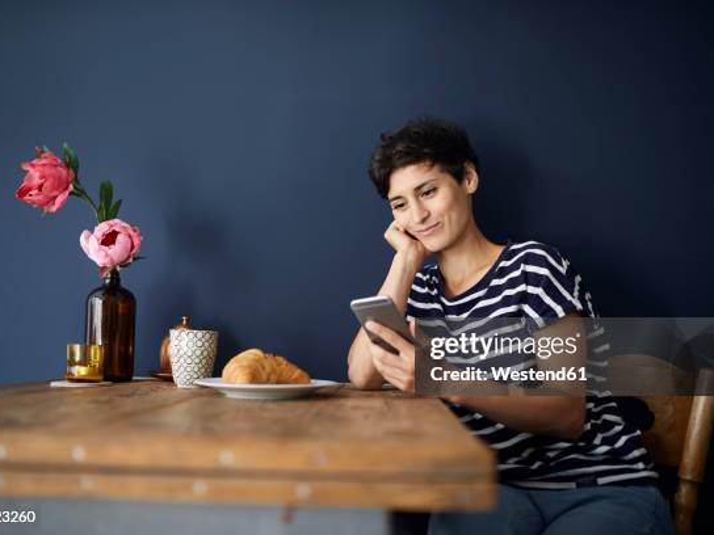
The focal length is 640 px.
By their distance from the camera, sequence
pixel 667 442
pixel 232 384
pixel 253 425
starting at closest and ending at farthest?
pixel 253 425, pixel 232 384, pixel 667 442

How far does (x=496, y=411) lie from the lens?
1.06 meters

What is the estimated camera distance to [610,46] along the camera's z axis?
178 centimetres

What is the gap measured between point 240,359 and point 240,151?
802mm

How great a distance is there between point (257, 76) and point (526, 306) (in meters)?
1.03

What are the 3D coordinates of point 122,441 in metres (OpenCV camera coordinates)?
(-0.23, 0.17, 0.62)

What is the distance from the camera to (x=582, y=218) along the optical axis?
1745 mm

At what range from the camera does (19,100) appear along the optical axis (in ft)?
6.05

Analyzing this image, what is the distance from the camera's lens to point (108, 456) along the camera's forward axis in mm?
614

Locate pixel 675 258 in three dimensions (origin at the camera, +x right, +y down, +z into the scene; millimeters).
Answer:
(854, -23, 1731)

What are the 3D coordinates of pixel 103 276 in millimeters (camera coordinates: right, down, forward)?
(-617, 21, 1534)

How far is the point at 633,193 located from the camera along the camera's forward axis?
1.75m

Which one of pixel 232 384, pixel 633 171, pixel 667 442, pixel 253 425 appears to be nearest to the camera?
pixel 253 425

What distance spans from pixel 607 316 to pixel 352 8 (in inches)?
43.5

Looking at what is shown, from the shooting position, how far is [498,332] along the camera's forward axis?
1307 mm

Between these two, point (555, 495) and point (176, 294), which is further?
point (176, 294)

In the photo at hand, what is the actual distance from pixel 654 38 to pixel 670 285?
68cm

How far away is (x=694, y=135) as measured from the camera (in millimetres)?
1758

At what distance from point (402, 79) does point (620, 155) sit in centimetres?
63

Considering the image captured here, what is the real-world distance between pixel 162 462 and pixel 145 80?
1.48 metres

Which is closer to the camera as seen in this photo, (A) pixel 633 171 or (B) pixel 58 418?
(B) pixel 58 418

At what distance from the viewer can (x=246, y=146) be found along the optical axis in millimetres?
1798

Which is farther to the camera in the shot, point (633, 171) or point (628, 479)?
point (633, 171)
